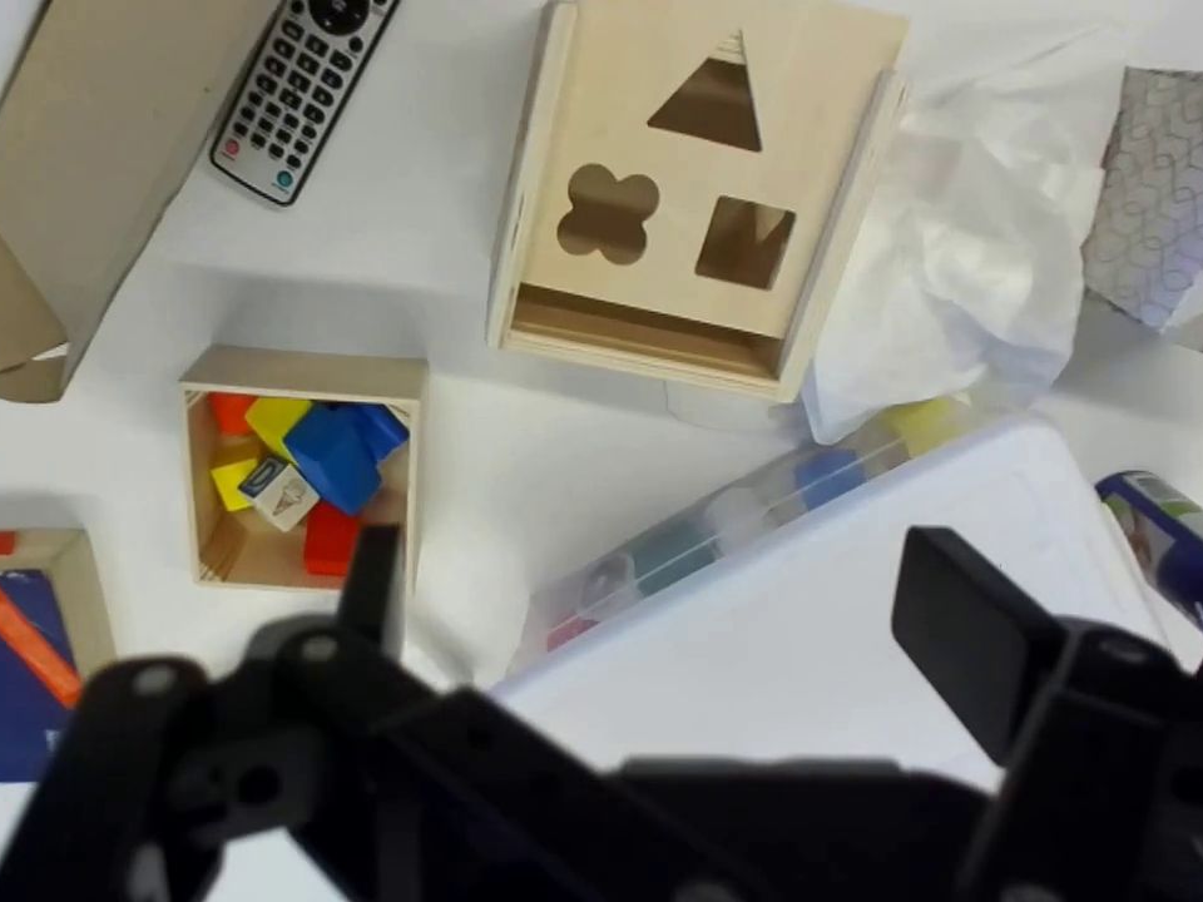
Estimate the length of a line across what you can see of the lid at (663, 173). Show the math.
True size: about 14.8 cm
Opposite edges: (517, 145), (865, 213)
Size in the image = sqrt((865 - 517)^2 + (213 - 145)^2) = 355 px
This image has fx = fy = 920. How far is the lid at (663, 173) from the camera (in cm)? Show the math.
Depth = focal length * true size / size in the image = 920 * 14.8 / 355 = 38.4 cm
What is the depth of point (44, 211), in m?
0.437
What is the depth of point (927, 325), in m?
0.494
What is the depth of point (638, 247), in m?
0.398
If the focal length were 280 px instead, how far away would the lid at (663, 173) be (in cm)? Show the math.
Depth = focal length * true size / size in the image = 280 * 14.8 / 355 = 11.7 cm
